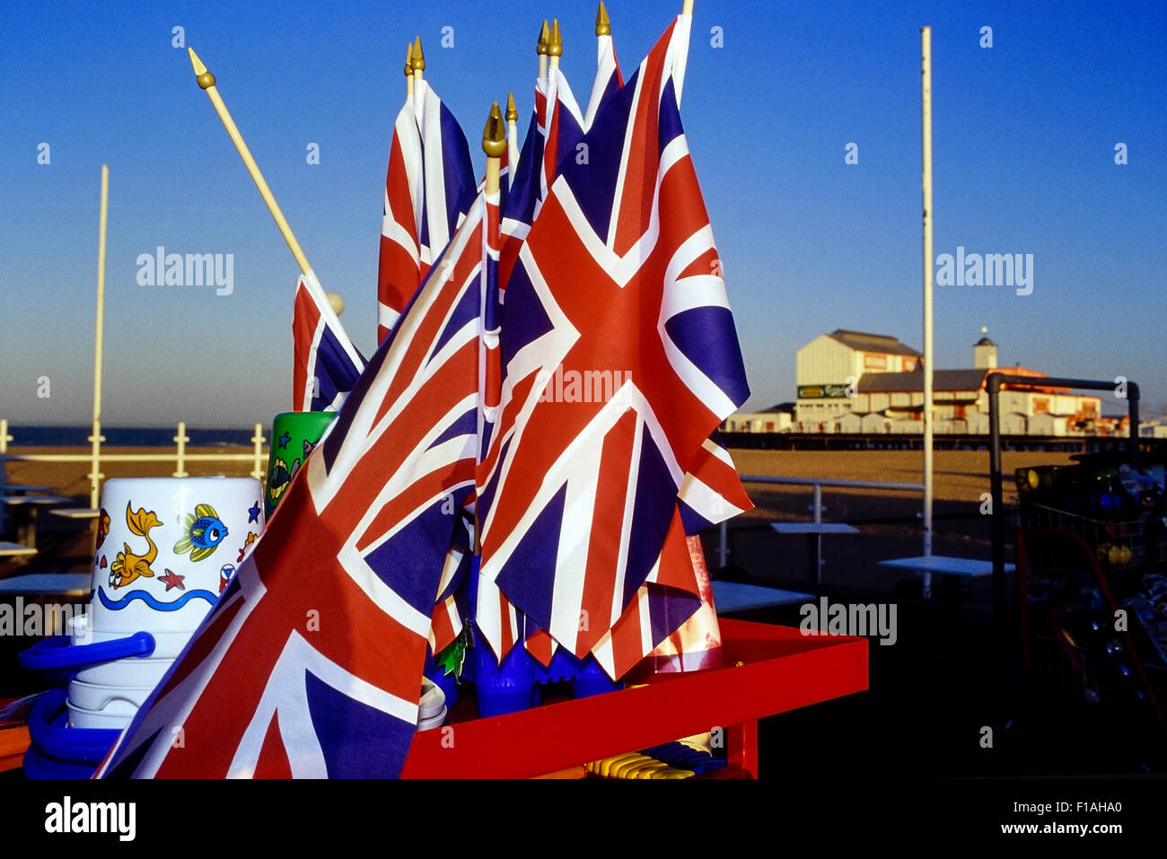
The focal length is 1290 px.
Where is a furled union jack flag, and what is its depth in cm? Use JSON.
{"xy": [618, 357], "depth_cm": 131.5}
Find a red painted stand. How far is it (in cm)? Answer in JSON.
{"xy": [650, 710], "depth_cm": 128.4}
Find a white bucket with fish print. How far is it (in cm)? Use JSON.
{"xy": [168, 550], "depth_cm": 123.2}
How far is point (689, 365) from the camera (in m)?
1.281
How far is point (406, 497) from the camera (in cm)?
124.4
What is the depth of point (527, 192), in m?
1.477
